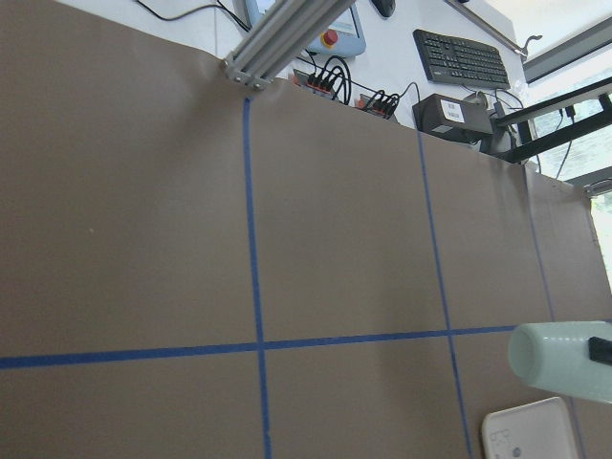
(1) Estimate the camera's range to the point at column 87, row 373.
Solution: 446 millimeters
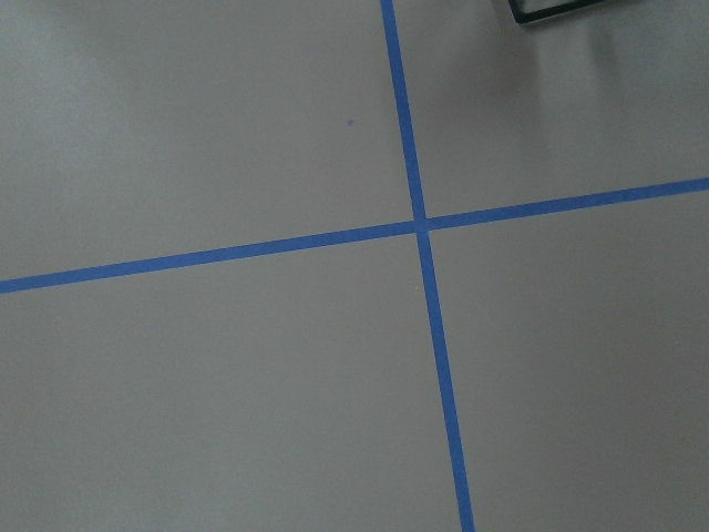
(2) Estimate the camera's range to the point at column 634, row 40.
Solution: 418 millimeters
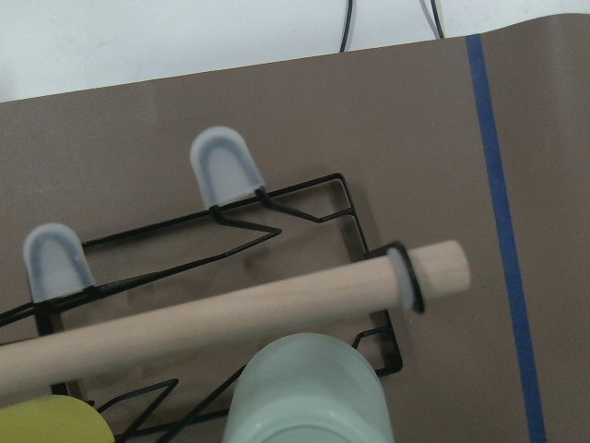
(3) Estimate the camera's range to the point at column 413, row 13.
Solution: 410 millimeters
